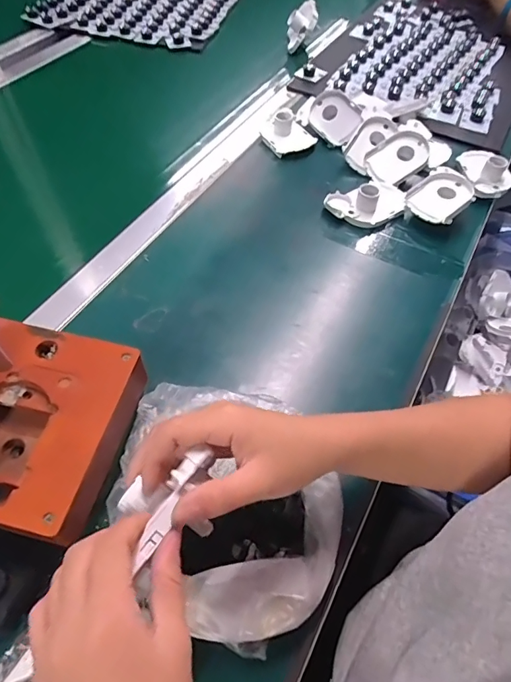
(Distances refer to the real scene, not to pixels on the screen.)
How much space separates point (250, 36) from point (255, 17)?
4.4 centimetres

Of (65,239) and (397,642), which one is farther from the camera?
(65,239)

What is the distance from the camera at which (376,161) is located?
1.987 feet

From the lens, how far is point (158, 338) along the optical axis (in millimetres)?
456

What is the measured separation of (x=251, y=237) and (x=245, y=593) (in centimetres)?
39.2

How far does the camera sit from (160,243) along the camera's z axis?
1.750 feet

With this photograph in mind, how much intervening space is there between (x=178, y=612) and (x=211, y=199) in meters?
0.492

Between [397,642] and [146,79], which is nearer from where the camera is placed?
[397,642]

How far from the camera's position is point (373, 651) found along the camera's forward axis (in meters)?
0.316

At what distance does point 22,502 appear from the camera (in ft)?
0.980

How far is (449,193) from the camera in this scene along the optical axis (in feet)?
1.844

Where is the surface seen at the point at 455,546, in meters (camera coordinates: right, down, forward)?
(0.123, 0.126, 0.270)

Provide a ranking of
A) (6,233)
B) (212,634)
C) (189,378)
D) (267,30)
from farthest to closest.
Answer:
(267,30) > (6,233) > (189,378) > (212,634)

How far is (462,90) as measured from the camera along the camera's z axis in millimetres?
721

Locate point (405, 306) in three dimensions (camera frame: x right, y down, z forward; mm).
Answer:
(169, -39, 495)

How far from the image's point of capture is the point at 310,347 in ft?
1.509

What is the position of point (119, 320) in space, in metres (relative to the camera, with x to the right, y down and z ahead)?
(-0.145, -0.021, 0.468)

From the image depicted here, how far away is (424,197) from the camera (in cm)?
55.3

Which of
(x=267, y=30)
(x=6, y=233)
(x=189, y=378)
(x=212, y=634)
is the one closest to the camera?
(x=212, y=634)

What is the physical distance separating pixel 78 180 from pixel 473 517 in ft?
3.229

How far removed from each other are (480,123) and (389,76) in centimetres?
18.0

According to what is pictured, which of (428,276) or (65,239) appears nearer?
(428,276)

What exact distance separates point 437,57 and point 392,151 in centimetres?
32.4
